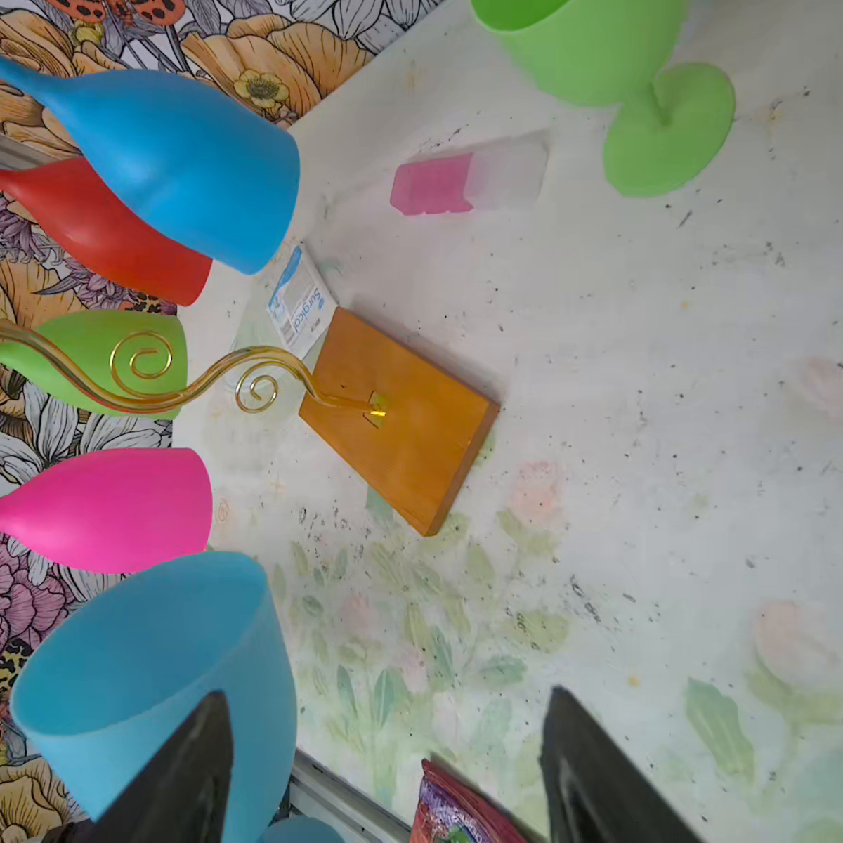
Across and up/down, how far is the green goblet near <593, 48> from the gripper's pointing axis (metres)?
Aligning the claw with the green goblet near <593, 48> in the end effector's frame takes 0.086 metres right and 0.138 metres up.
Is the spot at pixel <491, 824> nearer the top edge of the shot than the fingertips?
No.
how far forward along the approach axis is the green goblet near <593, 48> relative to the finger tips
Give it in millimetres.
The green goblet near <593, 48> is 187 millimetres ahead.
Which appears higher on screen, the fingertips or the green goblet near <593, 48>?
In the picture, the green goblet near <593, 48> appears higher than the fingertips.
